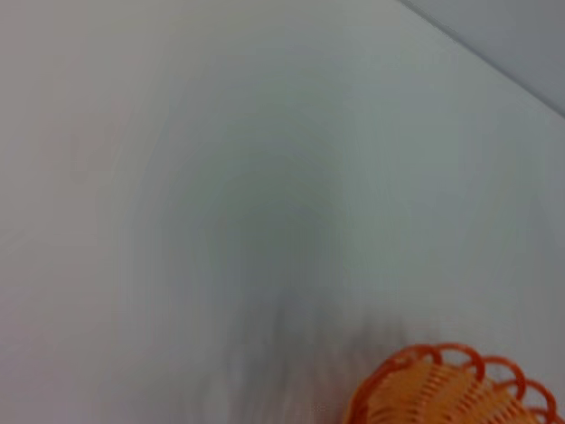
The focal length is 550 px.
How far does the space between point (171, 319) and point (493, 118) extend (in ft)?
1.076

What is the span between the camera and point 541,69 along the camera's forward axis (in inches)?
19.36

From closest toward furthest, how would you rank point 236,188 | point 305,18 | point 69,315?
point 69,315, point 236,188, point 305,18

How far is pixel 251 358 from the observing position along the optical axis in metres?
0.276

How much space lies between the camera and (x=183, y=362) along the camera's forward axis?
25.7cm

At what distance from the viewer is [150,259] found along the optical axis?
0.875 feet

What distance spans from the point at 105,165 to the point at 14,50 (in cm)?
7.1

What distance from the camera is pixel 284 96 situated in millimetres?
355

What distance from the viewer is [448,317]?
34.7 centimetres

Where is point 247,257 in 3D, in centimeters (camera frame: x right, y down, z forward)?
(-1.9, 2.4, 29.5)

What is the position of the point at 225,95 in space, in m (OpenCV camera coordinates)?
(-0.034, -0.070, 0.330)

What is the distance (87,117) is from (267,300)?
0.429ft

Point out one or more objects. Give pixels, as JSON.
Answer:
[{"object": "grey band", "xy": [511, 43]}]

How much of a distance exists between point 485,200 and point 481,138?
5.6 cm

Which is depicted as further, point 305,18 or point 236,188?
point 305,18

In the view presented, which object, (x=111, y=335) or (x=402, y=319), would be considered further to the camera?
(x=402, y=319)

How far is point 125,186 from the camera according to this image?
0.273 m

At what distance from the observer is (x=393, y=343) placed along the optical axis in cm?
32.2
